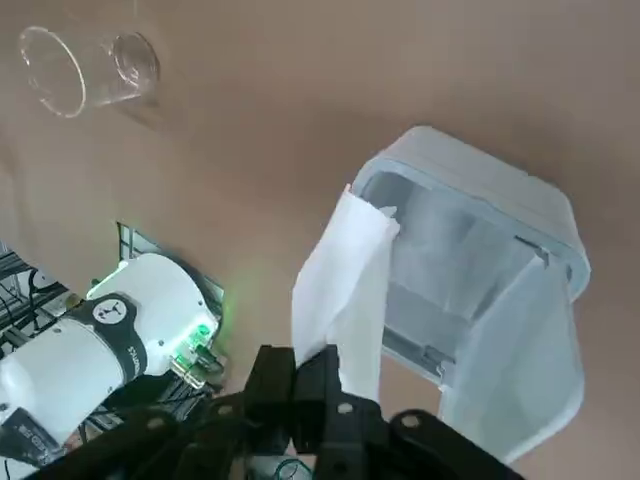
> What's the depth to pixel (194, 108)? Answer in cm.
42.5
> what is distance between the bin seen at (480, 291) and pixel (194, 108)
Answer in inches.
13.9
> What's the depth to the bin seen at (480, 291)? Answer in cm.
35.2
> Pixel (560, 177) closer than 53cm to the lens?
Yes.
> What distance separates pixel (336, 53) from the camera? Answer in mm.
333
